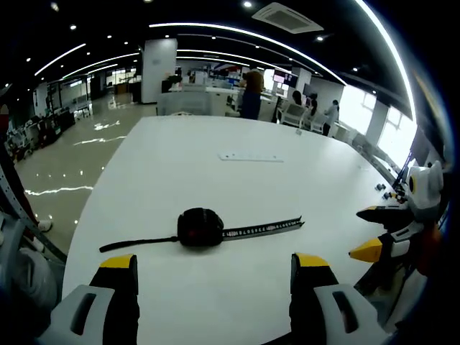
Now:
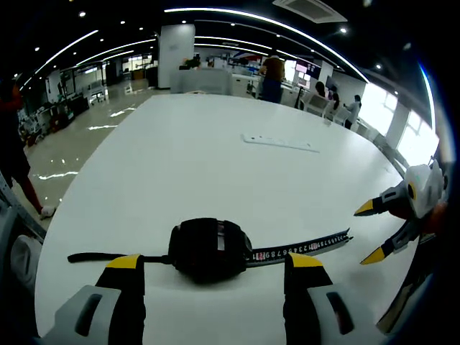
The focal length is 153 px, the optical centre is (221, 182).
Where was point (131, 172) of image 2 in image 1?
[139, 186]
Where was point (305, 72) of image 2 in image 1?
[283, 82]
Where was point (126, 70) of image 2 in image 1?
[110, 83]
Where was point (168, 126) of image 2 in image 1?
[161, 149]
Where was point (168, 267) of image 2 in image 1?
[175, 243]
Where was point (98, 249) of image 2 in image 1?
[124, 239]
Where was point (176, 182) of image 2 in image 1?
[174, 192]
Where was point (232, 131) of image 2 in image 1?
[211, 151]
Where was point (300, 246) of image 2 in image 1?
[260, 227]
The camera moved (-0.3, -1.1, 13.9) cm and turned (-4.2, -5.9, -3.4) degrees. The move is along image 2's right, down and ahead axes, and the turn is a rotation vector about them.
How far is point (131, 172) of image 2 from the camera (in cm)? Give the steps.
In image 1: (139, 186)
Lens distortion: too large to triangulate
Depth ≈ 28.7 cm
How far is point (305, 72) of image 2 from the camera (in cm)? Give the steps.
In image 1: (283, 82)
Lens distortion: too large to triangulate
Depth ≈ 258.5 cm
